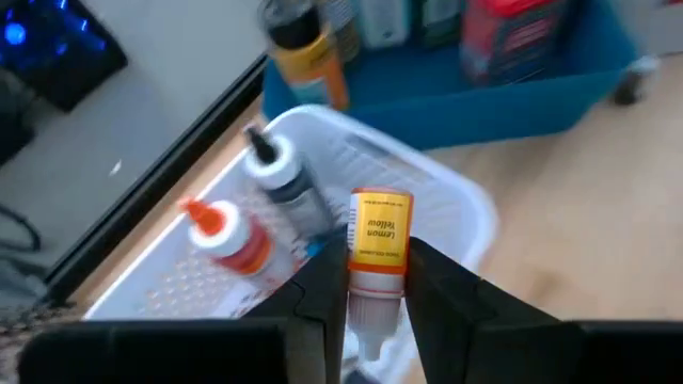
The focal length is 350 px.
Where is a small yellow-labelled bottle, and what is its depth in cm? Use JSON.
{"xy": [380, 212], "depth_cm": 9.4}
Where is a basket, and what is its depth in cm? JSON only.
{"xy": [172, 286], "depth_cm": 21.9}
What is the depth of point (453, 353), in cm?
6.7
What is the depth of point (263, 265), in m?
0.206
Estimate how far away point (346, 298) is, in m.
0.093
